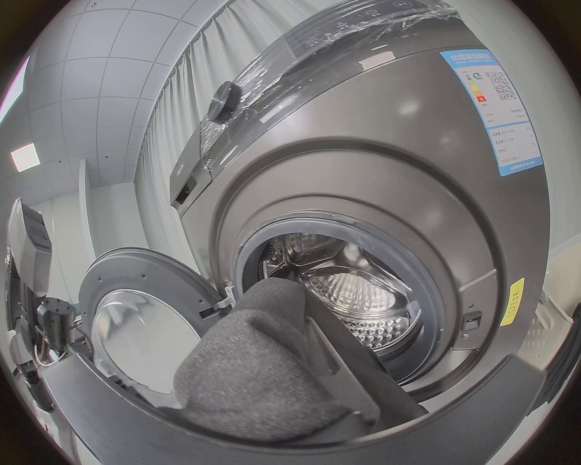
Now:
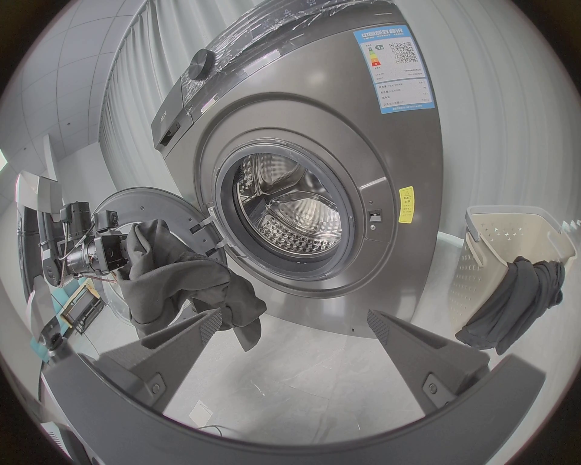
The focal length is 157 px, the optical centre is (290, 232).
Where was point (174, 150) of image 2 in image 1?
[189, 211]
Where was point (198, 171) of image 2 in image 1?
[216, 242]
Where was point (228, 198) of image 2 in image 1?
[251, 279]
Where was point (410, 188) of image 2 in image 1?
[522, 281]
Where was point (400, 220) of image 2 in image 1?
[502, 322]
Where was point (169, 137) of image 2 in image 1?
[186, 194]
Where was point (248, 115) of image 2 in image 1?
[288, 174]
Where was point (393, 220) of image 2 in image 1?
[490, 322]
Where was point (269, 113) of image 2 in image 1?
[321, 172]
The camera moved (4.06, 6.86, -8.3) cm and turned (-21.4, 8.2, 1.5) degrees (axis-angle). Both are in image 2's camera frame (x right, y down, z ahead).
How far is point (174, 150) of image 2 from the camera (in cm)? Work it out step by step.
Same point in image 1: (189, 211)
Lens distortion: too large to triangulate
Depth by eye ≈ 30.9 cm
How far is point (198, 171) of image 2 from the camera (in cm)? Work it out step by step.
Same point in image 1: (216, 242)
Lens distortion: too large to triangulate
Depth by eye ≈ 32.9 cm
